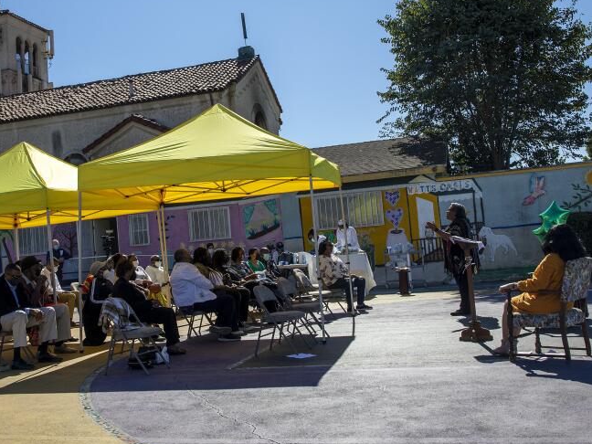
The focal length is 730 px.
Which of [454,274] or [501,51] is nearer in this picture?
[454,274]

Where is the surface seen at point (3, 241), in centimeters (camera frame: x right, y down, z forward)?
(-1078, 73, 2636)

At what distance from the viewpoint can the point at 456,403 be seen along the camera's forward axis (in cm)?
589

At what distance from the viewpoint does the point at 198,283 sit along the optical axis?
9814 mm

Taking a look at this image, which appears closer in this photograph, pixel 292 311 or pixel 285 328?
pixel 292 311

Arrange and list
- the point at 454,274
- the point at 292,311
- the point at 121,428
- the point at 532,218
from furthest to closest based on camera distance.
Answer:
1. the point at 532,218
2. the point at 454,274
3. the point at 292,311
4. the point at 121,428

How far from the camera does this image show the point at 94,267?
435 inches

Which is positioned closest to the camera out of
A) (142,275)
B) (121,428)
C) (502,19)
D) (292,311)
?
(121,428)

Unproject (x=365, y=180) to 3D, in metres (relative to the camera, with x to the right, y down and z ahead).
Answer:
(2.32, -1.41, 24.55)

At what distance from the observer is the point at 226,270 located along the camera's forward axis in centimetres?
1199

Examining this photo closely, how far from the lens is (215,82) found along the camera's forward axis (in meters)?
28.5

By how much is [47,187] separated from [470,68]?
69.5 feet

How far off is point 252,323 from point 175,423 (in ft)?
18.4

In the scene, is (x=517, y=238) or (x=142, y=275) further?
(x=517, y=238)

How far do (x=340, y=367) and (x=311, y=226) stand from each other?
15.2 metres

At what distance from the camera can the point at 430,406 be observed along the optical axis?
5.86 meters

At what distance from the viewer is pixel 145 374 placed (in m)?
8.15

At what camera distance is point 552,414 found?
17.8 ft

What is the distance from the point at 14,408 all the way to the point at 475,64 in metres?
24.7

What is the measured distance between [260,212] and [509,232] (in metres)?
7.71

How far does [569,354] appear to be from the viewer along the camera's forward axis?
7.22 m

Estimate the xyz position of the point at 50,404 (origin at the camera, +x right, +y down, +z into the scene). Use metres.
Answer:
(-2.31, 1.71, 6.84)

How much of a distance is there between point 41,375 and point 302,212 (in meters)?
15.0
